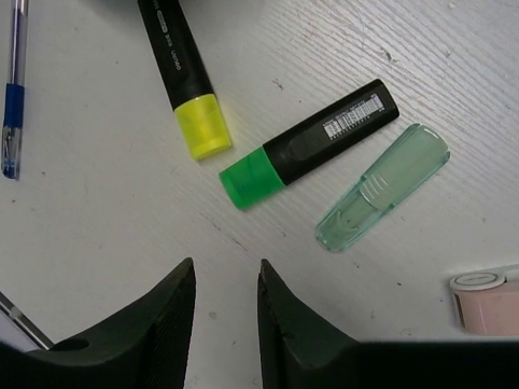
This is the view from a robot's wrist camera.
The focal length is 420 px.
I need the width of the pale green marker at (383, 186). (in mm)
roughly 25mm
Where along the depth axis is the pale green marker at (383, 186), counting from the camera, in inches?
Maybe 9in.
